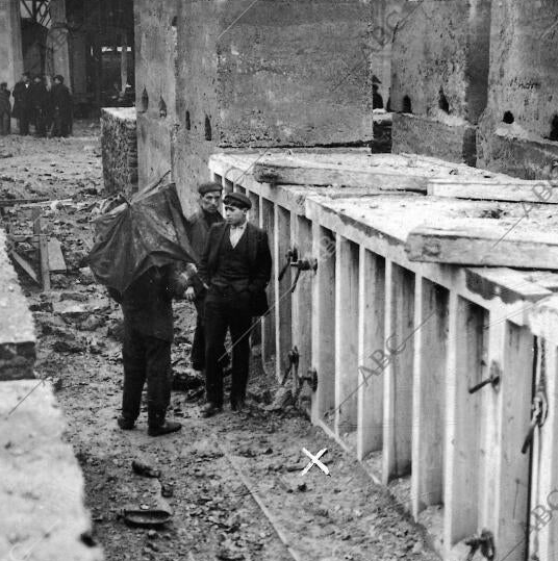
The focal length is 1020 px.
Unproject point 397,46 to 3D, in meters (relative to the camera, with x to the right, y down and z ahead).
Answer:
(1.47, -2.91, 12.64)

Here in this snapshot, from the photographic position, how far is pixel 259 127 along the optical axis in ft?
29.1

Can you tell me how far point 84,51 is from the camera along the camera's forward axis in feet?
106

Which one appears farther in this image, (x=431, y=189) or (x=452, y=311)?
(x=431, y=189)

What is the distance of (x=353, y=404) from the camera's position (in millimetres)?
6159

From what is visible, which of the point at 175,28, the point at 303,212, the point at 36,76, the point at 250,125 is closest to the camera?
the point at 303,212

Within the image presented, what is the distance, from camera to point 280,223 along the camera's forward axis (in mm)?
7260

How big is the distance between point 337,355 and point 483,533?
2054 millimetres

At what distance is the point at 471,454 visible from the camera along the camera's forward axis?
14.7 ft

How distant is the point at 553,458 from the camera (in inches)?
148

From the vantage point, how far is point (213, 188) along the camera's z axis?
7.57 metres

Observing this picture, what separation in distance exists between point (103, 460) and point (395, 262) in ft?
7.65

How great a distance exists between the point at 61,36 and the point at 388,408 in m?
25.0

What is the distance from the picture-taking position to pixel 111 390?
763 centimetres

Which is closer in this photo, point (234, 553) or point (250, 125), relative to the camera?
point (234, 553)

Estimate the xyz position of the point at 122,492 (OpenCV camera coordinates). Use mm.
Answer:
(-881, 1194, 5743)

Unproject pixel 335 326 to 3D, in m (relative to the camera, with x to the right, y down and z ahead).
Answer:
(0.35, 0.28, 6.20)

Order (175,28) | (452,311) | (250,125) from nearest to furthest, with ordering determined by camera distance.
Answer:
(452,311), (250,125), (175,28)

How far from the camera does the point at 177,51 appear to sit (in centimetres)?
1050

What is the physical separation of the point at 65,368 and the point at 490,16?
5.68m

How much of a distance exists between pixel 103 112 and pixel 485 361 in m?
12.0

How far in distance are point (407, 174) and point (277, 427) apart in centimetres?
191

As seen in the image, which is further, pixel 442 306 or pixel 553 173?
pixel 553 173
